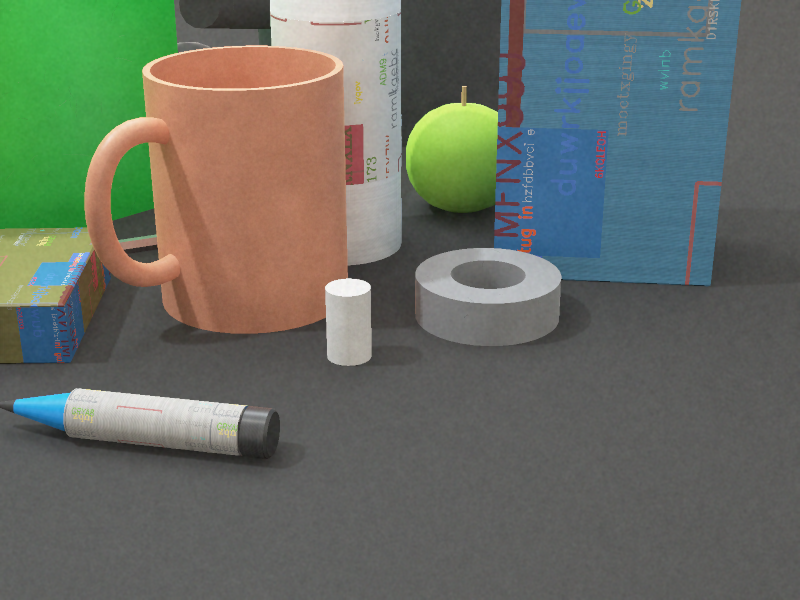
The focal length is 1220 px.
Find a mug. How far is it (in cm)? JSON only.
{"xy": [235, 186], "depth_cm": 48.3}
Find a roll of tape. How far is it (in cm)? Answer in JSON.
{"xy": [487, 308], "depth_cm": 49.1}
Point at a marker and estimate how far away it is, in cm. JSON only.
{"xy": [156, 421], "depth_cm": 41.5}
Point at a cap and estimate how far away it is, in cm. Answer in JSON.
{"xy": [348, 322], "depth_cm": 47.4}
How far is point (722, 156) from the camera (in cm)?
52.9
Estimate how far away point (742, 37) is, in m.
1.063
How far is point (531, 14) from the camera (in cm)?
51.4
